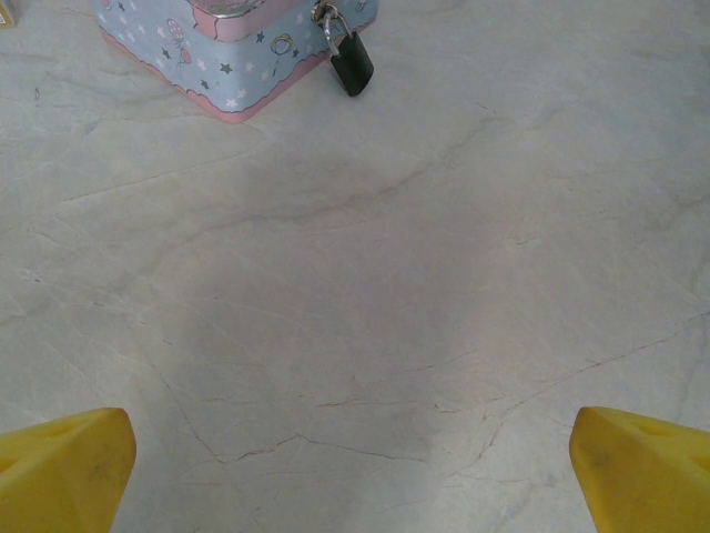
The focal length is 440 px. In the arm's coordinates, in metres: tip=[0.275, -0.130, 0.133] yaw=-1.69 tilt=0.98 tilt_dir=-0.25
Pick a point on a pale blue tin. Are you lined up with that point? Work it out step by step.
Pale blue tin: pixel (212, 56)
Where the gripper would land if it went straight down: (304, 475)
Gap right in the image ≈ -0.062 m
Gap up in the image ≈ 0.198 m
Image right, in the arm's axes = (cos(yaw), sin(yaw)) = (cos(-1.69), sin(-1.69)) = (-0.119, -0.993)
Image up, in the arm's axes = (-sin(yaw), cos(yaw)) = (0.993, -0.119)
Move = gap right × image right + gap up × image up = -0.062 × (-0.119, -0.993) + 0.198 × (0.993, -0.119) = (0.204, 0.038) m
New position = tip + move = (0.275, -0.130) + (0.204, 0.038) = (0.479, -0.092) m
Distance to move = √(0.204² + 0.038²) = 0.208 m
Lined up (within 0.02 m)? 0.208 ≥ 0.02, so no
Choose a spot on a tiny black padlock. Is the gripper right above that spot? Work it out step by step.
Tiny black padlock: pixel (355, 64)
Where the gripper would land if it went straight down: (304, 475)
Gap right in the image ≈ 0.021 m
Gap up in the image ≈ 0.243 m
Image right, in the arm's axes = (cos(yaw), sin(yaw)) = (cos(-1.69), sin(-1.69)) = (-0.119, -0.993)
Image up, in the arm's axes = (-sin(yaw), cos(yaw)) = (0.993, -0.119)
Move = gap right × image right + gap up × image up = 0.021 × (-0.119, -0.993) + 0.243 × (0.993, -0.119) = (0.239, -0.050) m
New position = tip + move = (0.275, -0.130) + (0.239, -0.050) = (0.514, -0.180) m
Distance to move = √(0.239² + (-0.050)²) = 0.244 m
Lined up (within 0.02 m)? 0.244 ≥ 0.02, so no
